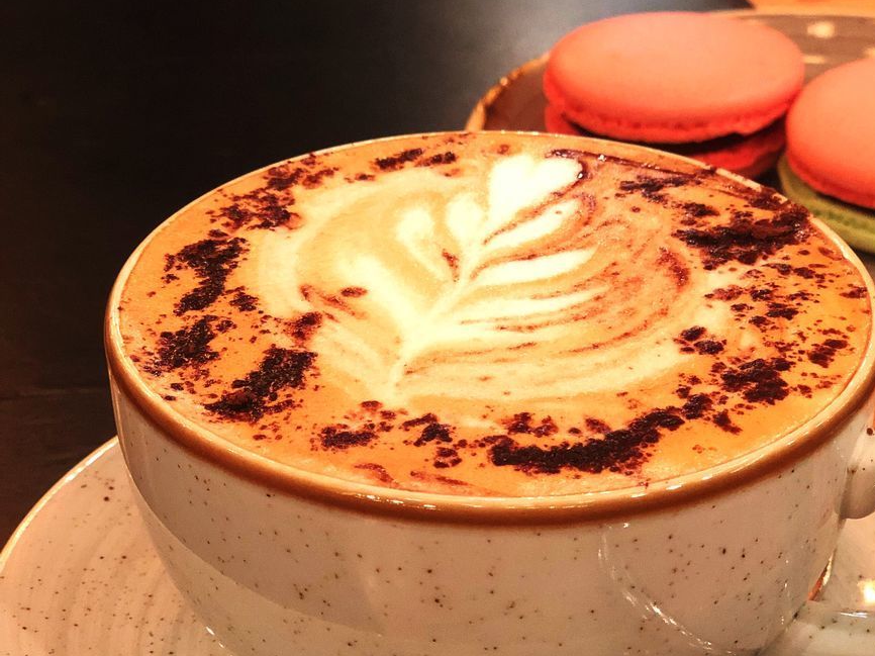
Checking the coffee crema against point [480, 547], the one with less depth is point [480, 547].
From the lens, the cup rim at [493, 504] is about 215 mm away.
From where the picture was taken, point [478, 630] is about 225 mm away.
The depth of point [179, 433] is 229 mm.
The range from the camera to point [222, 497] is 227 mm.
